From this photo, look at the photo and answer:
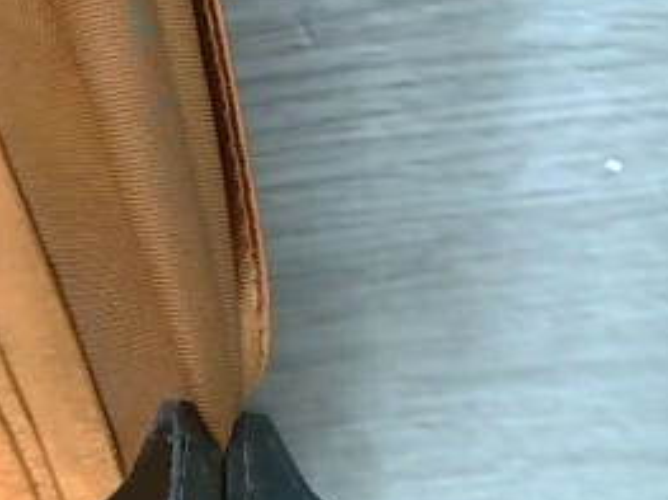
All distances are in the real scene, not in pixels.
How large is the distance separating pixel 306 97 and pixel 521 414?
71 mm

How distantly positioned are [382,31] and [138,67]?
0.139 feet

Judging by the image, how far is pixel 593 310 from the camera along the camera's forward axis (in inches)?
7.17

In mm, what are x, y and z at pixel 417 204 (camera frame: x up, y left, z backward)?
(8, -14, -175)

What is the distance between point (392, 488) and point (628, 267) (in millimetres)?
59

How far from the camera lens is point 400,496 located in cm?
19.1

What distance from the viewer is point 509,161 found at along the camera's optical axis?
6.84 inches

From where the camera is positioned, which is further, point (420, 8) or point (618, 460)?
point (618, 460)

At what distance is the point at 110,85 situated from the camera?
149mm

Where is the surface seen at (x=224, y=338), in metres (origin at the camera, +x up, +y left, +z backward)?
(-0.013, 0.017, -0.149)

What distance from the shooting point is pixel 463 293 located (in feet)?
0.591

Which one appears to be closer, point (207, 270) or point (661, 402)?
point (207, 270)

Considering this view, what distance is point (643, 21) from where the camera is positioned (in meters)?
0.168

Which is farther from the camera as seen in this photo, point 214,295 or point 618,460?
point 618,460

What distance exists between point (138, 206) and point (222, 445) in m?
0.039

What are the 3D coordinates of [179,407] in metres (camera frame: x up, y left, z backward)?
(-0.023, 0.023, -0.145)

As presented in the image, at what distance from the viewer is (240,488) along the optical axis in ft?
0.366

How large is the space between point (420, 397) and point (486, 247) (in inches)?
1.20

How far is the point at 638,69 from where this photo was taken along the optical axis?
0.559 feet

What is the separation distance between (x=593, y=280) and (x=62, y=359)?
0.313 feet

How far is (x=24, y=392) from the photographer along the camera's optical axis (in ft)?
0.582
